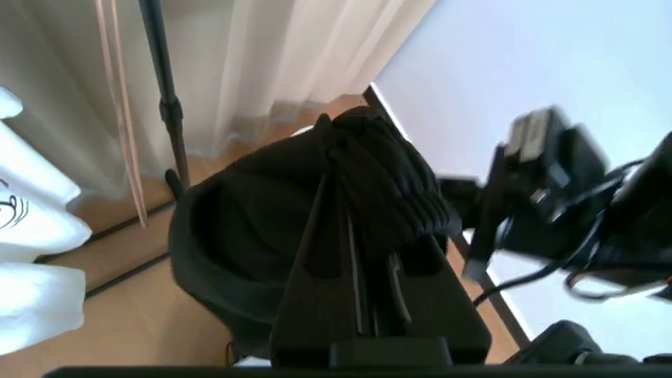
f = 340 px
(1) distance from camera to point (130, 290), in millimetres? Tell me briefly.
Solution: Along the camera's viewing axis, point (130, 290) is 1127 mm out.
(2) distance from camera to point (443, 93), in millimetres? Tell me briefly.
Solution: Along the camera's viewing axis, point (443, 93) is 1303 mm out.
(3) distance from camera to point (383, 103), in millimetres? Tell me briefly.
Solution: Along the camera's viewing axis, point (383, 103) is 1592 mm out.
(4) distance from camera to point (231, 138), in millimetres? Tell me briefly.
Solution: Along the camera's viewing axis, point (231, 138) is 1382 mm out.
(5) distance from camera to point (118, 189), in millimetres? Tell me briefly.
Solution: Along the camera's viewing axis, point (118, 189) is 1130 mm out.
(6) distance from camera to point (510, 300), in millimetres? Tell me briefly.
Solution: Along the camera's viewing axis, point (510, 300) is 1480 mm out.
